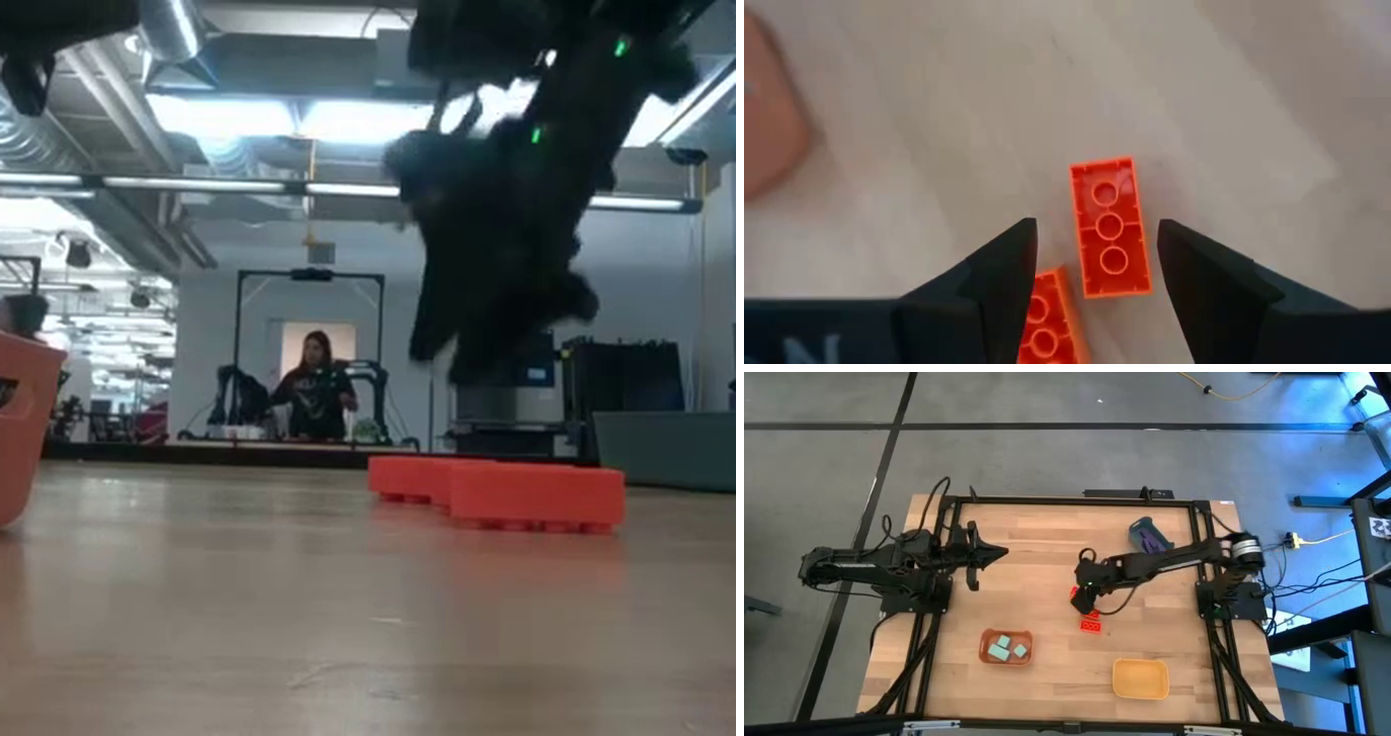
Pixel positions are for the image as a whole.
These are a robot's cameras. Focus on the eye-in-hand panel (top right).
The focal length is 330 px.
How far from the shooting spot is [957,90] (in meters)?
0.207

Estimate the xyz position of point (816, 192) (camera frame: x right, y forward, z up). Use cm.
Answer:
(-16.8, 21.8, -0.9)

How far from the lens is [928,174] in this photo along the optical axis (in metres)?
0.204

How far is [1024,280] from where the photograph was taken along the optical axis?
3.63 inches

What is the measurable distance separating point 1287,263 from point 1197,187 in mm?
56

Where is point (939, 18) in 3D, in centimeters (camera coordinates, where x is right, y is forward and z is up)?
(-8.4, 21.7, 10.8)

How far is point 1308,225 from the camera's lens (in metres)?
0.160

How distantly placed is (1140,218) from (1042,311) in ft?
0.209

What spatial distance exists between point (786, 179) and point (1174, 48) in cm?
26.8

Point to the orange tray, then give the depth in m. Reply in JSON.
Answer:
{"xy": [768, 127], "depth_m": 0.191}

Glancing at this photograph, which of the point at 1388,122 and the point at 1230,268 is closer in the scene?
the point at 1230,268

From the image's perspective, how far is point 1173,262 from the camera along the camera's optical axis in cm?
9.2

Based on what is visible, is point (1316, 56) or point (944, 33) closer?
point (1316, 56)

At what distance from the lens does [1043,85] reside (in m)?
0.196

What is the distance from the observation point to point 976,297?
6.0 centimetres

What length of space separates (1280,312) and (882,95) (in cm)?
24.2

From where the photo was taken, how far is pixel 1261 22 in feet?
0.579

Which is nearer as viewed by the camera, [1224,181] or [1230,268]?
[1230,268]
